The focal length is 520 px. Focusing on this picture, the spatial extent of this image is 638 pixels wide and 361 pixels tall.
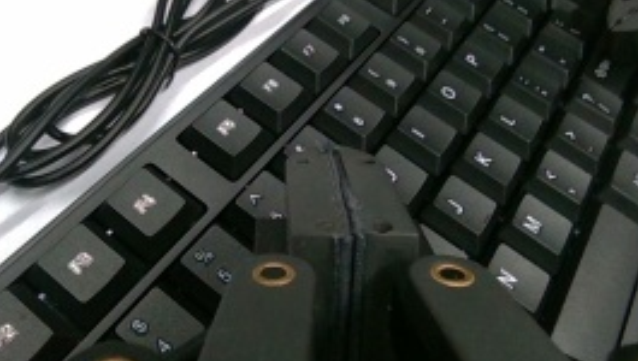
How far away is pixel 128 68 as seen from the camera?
0.512 feet

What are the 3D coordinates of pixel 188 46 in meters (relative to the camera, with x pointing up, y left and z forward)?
(0.043, 0.042, 0.165)

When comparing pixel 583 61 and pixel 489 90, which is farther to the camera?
pixel 583 61

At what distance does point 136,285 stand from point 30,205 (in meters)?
0.046

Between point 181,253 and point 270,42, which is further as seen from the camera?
point 270,42

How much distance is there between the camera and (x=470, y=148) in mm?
149

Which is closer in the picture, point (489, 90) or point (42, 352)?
point (42, 352)

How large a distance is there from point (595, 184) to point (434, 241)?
62 millimetres

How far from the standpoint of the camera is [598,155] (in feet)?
0.524

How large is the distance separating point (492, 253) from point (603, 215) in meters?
0.038

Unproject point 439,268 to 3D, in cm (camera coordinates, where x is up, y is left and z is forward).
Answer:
(-1.2, -1.6, 7.3)

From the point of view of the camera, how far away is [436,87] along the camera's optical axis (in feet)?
0.521

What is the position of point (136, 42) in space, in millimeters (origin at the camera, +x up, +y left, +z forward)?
(43, 57, 157)

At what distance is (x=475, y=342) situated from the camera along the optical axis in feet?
0.195

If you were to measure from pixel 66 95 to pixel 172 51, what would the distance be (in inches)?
1.34

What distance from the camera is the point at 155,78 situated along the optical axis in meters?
0.152

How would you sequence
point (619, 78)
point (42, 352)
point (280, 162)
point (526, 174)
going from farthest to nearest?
point (619, 78)
point (526, 174)
point (280, 162)
point (42, 352)

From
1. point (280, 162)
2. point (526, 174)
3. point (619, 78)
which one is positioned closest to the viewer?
point (280, 162)

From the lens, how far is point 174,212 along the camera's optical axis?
0.118 meters

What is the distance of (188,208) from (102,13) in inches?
3.76

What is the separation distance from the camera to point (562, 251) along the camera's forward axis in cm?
14.0

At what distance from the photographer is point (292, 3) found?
0.195 meters

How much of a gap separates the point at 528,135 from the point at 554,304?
4.9 centimetres
